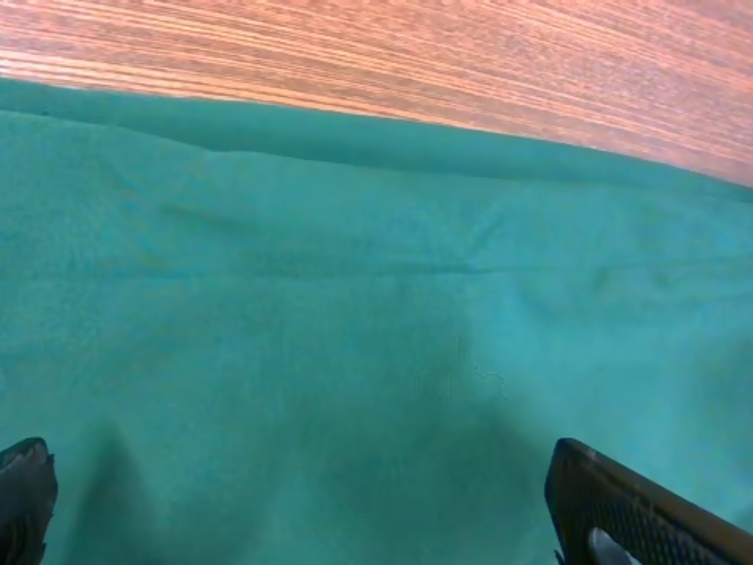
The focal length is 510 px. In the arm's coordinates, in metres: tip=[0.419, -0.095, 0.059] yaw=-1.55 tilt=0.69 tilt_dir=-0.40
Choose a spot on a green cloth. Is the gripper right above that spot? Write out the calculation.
Green cloth: at (301, 308)
Where the gripper would land: (229, 424)
Error right in the picture ≈ 0.025 m
Error up in the picture ≈ 0.037 m
Picture right, in the arm's axes = (cos(yaw), sin(yaw)) = (cos(-1.55), sin(-1.55)) = (0.021, -1.000)
Picture up, in the arm's axes = (-sin(yaw), cos(yaw)) = (1.000, 0.021)
Move = error right × picture right + error up × picture up = 0.025 × (0.021, -1.000) + 0.037 × (1.000, 0.021) = (0.038, -0.024) m
Target = tip + move = (0.419, -0.095) + (0.038, -0.024) = (0.457, -0.119) m
Length of the move = √(0.038² + (-0.024)²) = 0.045 m
Lined up (within 0.02 m)? 0.045 ≥ 0.02, so no
